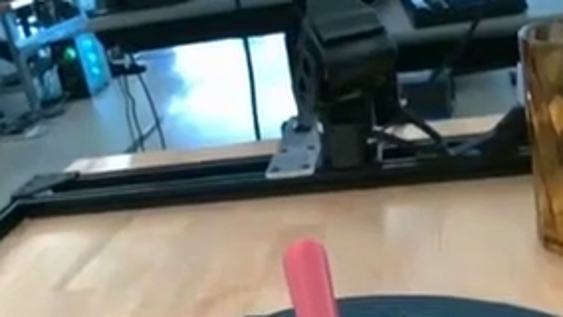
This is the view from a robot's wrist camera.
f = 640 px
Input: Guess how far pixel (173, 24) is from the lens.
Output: ~1080 mm
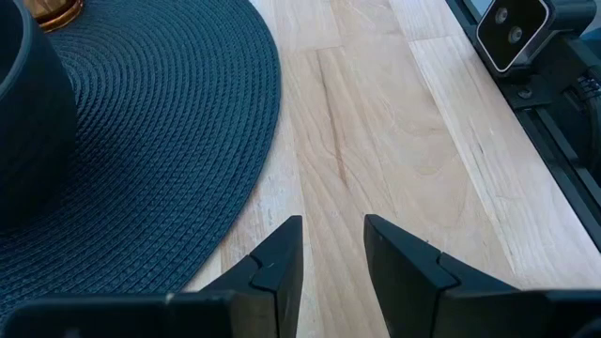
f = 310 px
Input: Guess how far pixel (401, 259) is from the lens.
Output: ~73 mm
